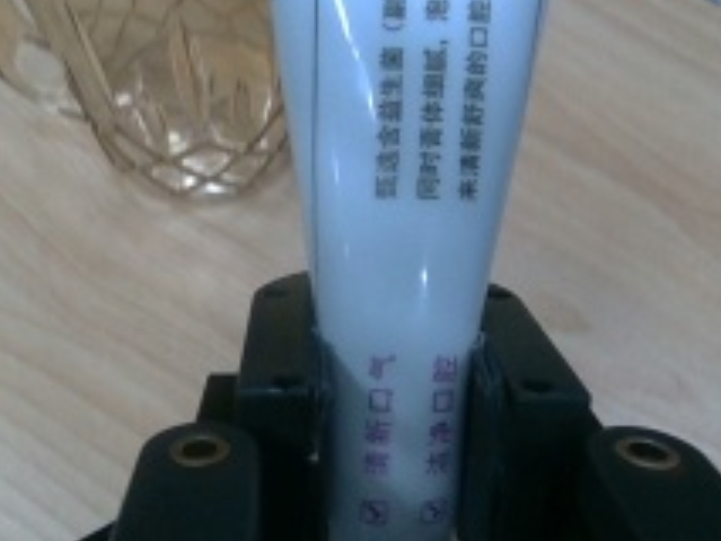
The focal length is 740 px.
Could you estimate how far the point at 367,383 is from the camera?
0.082m

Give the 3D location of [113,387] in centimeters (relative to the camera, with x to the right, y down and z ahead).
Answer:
(-7.2, 3.4, 20.7)

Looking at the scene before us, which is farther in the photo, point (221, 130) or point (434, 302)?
point (221, 130)

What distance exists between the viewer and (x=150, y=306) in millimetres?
218

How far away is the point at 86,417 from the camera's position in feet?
0.666

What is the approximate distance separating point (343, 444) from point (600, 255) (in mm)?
175

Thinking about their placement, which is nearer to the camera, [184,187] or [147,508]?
[147,508]

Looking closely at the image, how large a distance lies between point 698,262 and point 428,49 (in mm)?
200

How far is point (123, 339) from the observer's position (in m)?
0.213

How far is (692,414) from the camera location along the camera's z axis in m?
0.222

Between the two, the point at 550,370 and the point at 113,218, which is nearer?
the point at 550,370

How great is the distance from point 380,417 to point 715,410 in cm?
17.6

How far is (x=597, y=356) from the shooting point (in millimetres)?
226

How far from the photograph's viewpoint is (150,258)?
0.224 metres

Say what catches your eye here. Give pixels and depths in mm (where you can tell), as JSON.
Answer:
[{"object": "glass mug", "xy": [133, 52]}, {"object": "white tube", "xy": [418, 120], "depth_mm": 73}]

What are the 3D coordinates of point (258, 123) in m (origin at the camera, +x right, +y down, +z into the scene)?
(-0.028, -0.040, 0.204)

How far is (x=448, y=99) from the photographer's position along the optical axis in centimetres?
7.2

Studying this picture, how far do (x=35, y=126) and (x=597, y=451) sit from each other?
220 millimetres
